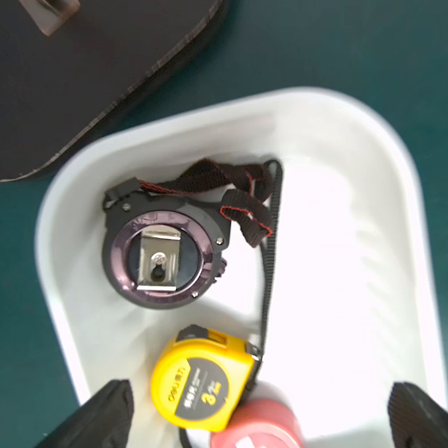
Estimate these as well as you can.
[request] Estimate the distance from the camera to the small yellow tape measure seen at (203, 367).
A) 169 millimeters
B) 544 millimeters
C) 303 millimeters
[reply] A
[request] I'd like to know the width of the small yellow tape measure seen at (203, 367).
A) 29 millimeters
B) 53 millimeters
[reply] B
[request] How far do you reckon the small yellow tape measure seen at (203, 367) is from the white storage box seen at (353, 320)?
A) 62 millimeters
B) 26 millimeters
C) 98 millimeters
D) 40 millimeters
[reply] C
